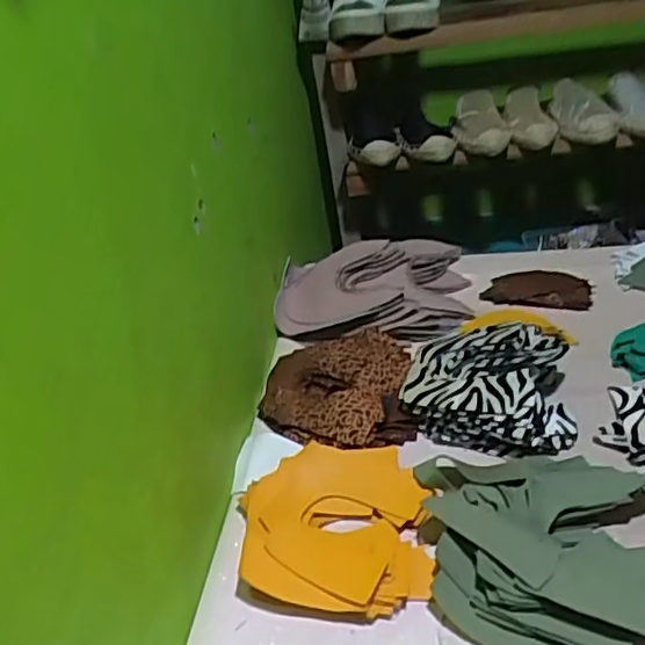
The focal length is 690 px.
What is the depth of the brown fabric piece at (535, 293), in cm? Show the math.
Endpoints: (479, 293), (592, 302)
True size ≈ 15.7 cm
Size in pixels = sqrt((592 - 479)^2 + (302 - 293)^2) = 113 px
Depth = focal length * true size / size in pixels = 690 * 15.7 / 113 = 95.9 cm
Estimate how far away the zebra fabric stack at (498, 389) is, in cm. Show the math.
Endpoints: (399, 405), (564, 405)
True size ≈ 18.1 cm
Size in pixels = 564 - 399 = 165 px
Depth = focal length * true size / size in pixels = 690 * 18.1 / 165 = 75.7 cm
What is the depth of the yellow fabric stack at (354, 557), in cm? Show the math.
Endpoints: (238, 564), (434, 562)
True size ≈ 18.5 cm
Size in pixels = sqrt((434 - 238)^2 + (564 - 562)^2) = 196 px
Depth = focal length * true size / size in pixels = 690 * 18.5 / 196 = 65.1 cm
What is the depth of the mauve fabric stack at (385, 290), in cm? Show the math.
Endpoints: (273, 312), (473, 312)
True size ≈ 27.6 cm
Size in pixels = 473 - 273 = 200 px
Depth = focal length * true size / size in pixels = 690 * 27.6 / 200 = 95.2 cm
